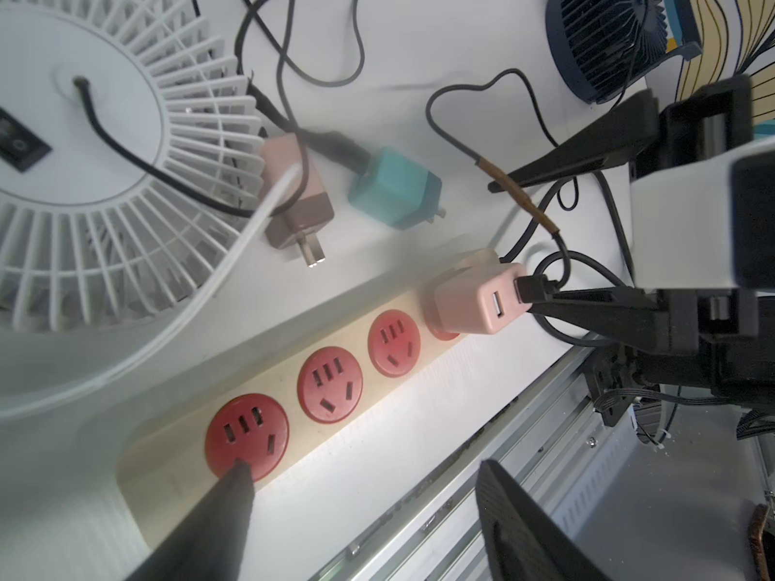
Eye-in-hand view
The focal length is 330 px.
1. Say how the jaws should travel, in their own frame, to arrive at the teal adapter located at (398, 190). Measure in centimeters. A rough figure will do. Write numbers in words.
right two centimetres, up five centimetres and forward fourteen centimetres
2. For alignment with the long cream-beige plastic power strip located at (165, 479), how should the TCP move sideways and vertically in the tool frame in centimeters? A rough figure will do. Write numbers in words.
left eight centimetres and down four centimetres
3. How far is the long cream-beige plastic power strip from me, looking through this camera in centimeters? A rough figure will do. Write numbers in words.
thirteen centimetres
